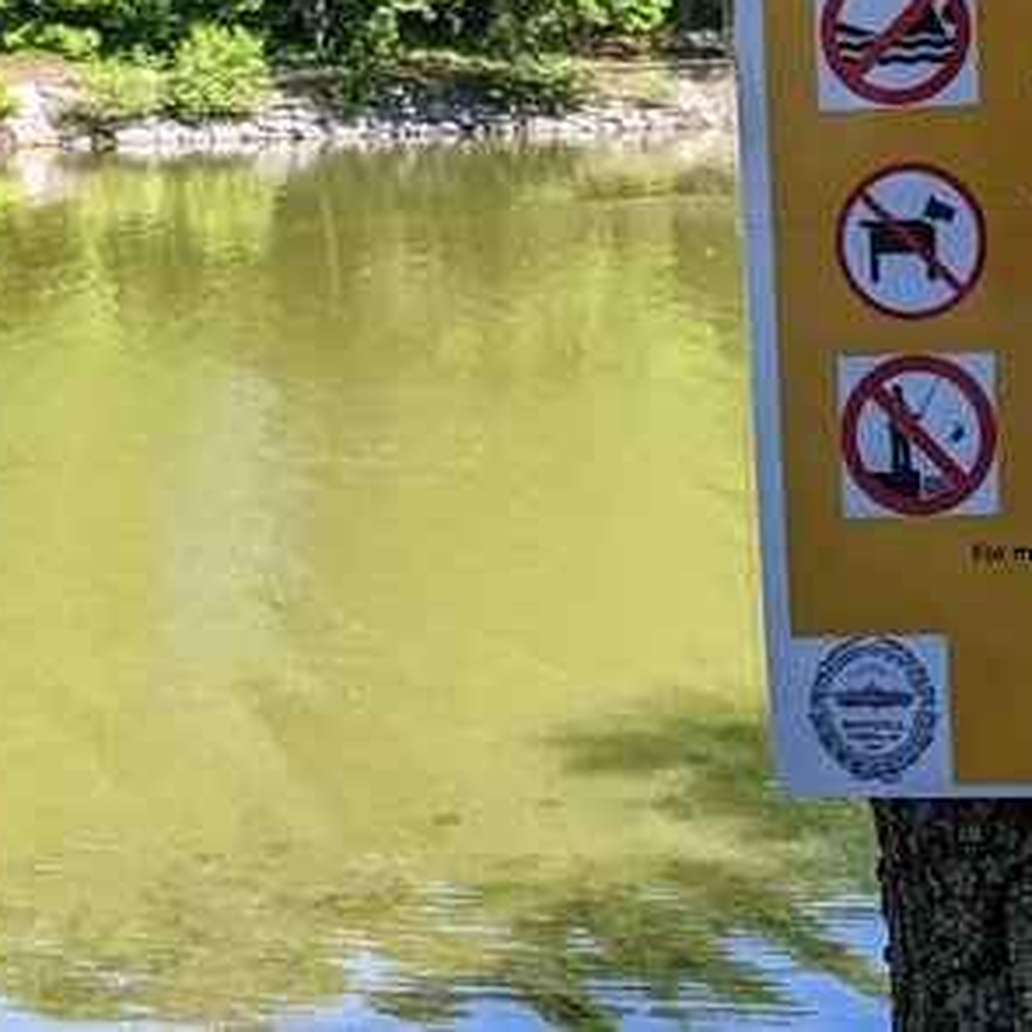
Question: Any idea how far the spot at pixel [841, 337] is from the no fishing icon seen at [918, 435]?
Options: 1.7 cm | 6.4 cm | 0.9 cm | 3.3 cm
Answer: 3.3 cm

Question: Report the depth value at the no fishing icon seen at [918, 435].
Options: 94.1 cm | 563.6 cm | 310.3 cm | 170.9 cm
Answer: 94.1 cm

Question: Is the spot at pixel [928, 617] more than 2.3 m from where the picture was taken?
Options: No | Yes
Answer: No

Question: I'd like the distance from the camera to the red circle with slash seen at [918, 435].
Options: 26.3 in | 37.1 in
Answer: 37.1 in

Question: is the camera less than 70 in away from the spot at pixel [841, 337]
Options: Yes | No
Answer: Yes

